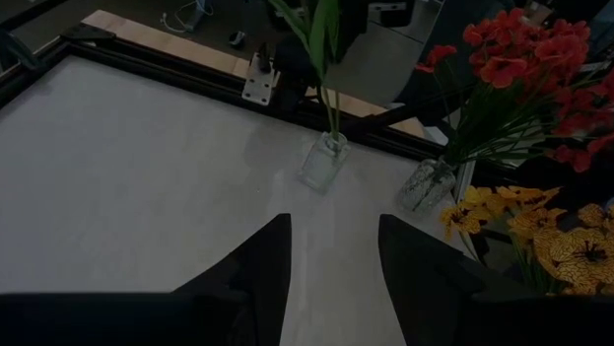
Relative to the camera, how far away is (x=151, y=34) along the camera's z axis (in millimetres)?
645

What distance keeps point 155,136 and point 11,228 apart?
200 millimetres

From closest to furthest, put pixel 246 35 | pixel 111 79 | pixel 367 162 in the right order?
pixel 111 79 < pixel 367 162 < pixel 246 35

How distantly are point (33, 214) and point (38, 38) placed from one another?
209.5 centimetres

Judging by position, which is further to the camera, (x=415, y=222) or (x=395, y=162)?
(x=395, y=162)

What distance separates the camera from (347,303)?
0.397 meters

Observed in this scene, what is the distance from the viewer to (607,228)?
189 millimetres

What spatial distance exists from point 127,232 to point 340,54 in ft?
1.063

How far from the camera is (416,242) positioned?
8.2 centimetres

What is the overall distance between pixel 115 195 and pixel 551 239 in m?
0.430

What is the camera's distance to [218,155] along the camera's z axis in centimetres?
49.1

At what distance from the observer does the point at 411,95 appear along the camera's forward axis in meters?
1.276

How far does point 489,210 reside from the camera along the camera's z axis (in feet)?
0.917

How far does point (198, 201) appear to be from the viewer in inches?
16.54

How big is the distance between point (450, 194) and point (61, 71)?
713mm

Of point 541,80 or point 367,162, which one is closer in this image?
point 541,80

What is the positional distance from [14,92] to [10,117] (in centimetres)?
4.5

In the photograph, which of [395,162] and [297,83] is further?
[395,162]

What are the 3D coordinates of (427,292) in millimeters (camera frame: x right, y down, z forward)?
(27, 27, 72)

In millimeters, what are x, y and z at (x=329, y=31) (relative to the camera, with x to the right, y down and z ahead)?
(25, -157, 352)

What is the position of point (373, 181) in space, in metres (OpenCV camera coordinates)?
(0.121, 0.016, 0.585)

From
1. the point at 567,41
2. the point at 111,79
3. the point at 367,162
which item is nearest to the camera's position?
the point at 567,41

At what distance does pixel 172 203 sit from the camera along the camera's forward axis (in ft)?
1.330
